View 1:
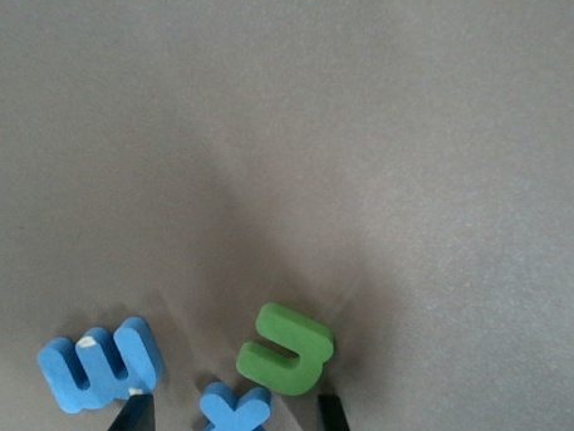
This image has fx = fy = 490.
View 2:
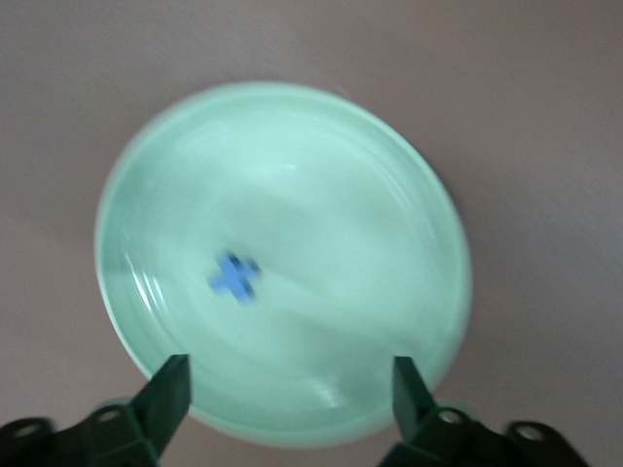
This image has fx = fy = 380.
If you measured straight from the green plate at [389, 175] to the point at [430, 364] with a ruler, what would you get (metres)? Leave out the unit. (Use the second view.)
0.103
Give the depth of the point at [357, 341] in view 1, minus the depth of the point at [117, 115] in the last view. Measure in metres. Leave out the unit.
-0.069
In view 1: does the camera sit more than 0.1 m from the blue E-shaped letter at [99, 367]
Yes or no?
Yes
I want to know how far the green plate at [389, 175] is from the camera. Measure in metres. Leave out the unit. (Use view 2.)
0.190
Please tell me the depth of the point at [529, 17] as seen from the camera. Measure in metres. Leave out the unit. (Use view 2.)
0.177
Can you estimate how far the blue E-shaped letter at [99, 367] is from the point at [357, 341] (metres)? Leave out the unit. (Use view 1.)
0.080
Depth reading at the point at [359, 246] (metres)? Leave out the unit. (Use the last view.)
0.209
